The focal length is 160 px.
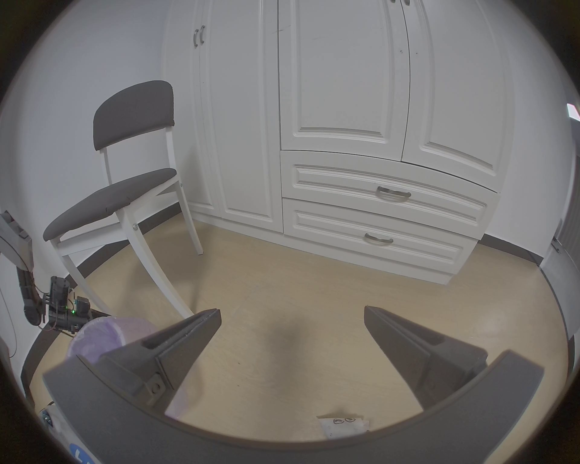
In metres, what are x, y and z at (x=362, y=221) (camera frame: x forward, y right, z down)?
(0.535, 0.263, -0.040)

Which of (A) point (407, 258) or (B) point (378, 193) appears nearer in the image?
(B) point (378, 193)

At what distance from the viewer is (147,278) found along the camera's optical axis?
570 mm

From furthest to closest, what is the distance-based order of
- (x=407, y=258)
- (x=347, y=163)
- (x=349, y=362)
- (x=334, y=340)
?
(x=407, y=258) → (x=347, y=163) → (x=334, y=340) → (x=349, y=362)

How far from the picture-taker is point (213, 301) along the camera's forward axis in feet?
1.677

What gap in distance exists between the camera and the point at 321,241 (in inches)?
26.01

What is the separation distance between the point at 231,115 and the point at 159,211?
92.6 cm

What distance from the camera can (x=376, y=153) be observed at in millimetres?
404

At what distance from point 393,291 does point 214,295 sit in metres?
0.691

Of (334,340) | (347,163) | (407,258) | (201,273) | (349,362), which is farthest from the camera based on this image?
(201,273)

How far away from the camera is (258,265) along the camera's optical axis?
0.672 m

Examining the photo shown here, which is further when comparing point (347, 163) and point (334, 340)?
point (347, 163)

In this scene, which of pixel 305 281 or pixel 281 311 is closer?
pixel 281 311

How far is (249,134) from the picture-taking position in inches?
21.09

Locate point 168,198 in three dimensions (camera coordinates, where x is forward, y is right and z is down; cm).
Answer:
(101.4, -94.2, -26.7)

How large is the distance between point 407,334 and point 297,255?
676mm

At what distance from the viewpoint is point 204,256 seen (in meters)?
0.714

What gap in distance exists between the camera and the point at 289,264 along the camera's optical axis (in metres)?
0.673

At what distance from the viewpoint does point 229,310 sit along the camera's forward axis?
48.4 cm

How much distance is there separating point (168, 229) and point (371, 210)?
1.207m

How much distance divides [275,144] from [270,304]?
566 millimetres

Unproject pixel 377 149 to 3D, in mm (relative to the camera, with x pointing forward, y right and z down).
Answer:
(397, 261, -247)

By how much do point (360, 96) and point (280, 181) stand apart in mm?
397
